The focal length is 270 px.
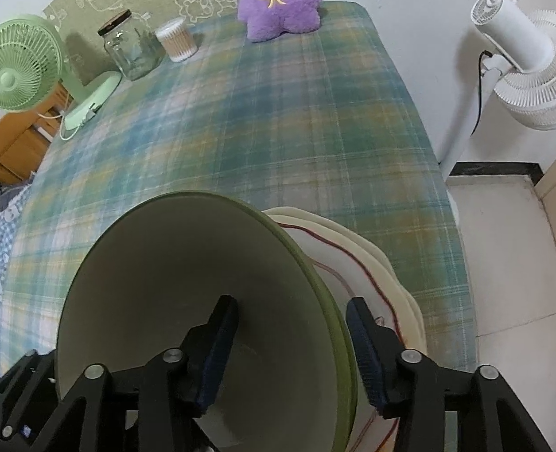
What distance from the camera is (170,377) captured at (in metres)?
0.066

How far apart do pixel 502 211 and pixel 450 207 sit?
1.001m

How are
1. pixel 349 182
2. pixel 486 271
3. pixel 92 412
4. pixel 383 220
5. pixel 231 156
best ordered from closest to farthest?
pixel 92 412
pixel 383 220
pixel 349 182
pixel 231 156
pixel 486 271

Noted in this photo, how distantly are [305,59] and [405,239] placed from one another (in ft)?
0.896

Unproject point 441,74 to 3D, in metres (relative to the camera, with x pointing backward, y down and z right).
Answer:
(-0.531, -0.395, 0.412)

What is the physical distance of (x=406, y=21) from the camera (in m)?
0.421

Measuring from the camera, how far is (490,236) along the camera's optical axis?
0.816 meters

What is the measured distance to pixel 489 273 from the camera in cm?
76.7

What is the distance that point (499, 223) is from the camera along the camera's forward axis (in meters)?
0.820

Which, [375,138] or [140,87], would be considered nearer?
[375,138]

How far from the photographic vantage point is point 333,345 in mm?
60

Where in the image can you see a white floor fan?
[532,63]

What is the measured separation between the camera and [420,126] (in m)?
0.232

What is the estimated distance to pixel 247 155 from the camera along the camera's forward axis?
0.264 meters

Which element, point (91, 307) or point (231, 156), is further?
point (231, 156)

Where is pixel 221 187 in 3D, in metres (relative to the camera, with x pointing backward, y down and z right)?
(-0.255, -0.037, -0.054)

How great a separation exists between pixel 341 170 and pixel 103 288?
20.0 cm

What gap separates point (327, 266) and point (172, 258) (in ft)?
0.267
